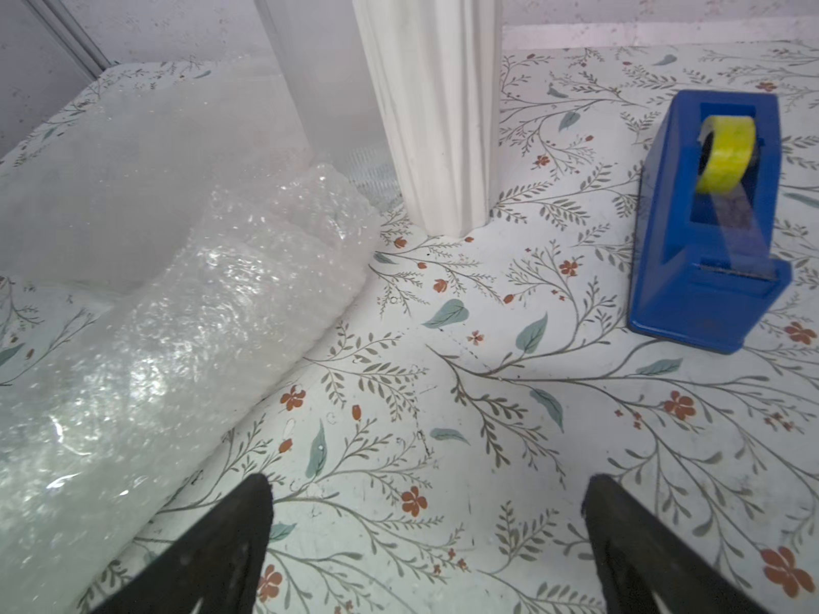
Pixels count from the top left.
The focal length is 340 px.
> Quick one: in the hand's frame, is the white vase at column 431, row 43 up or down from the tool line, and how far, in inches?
Up 4.7in.
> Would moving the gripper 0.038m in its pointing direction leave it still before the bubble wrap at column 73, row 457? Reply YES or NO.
YES.
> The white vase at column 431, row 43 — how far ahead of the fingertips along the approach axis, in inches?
5.7in.
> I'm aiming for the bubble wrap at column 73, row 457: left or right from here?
Left.
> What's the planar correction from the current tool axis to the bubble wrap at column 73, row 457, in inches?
Left 6.9in and down 2.0in.
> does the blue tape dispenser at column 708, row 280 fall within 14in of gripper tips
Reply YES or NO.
YES.
